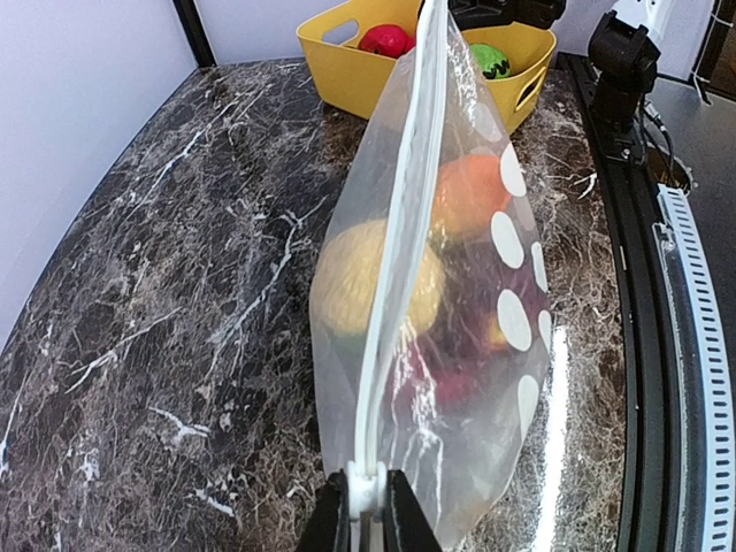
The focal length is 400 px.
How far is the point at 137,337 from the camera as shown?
360 millimetres

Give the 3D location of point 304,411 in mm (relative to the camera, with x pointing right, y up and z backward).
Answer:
(-44, -107, -304)

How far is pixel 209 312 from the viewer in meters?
0.366

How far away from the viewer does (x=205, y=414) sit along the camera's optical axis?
0.310 m

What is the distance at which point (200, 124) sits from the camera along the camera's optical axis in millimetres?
557

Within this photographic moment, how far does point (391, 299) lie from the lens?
3.88 inches

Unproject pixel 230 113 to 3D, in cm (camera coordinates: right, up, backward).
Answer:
(-20.0, 25.8, -56.1)

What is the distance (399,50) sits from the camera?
50.8 cm

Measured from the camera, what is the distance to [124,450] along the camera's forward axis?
0.973 feet

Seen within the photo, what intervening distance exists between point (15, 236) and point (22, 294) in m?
0.086

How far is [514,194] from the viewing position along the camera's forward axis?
186 millimetres

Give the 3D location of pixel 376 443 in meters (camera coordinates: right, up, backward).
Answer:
(0.004, -0.039, -0.088)

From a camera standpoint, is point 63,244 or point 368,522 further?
point 63,244

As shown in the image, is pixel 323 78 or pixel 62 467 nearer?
pixel 62 467

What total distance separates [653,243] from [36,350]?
725 mm

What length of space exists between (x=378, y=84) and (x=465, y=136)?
0.291 m

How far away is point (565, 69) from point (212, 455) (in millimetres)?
728

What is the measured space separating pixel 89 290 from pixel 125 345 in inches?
4.52

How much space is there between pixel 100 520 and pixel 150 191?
412mm

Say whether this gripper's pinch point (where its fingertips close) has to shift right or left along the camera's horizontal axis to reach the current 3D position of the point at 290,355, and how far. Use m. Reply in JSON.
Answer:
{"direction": "left", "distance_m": 0.061}

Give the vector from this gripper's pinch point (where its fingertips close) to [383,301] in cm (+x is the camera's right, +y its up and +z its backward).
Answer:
(0.4, 4.8, -0.5)

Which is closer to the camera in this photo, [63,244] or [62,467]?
[62,467]

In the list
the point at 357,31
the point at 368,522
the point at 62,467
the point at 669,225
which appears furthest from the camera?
the point at 357,31

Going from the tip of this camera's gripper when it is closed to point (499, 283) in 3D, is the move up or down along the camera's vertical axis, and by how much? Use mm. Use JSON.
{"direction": "up", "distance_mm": 52}

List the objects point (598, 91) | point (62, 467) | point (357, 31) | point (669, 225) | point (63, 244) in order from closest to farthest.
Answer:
point (62, 467) → point (669, 225) → point (598, 91) → point (63, 244) → point (357, 31)

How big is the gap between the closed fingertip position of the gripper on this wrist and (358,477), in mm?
13

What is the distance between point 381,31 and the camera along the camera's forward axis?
1.660 ft
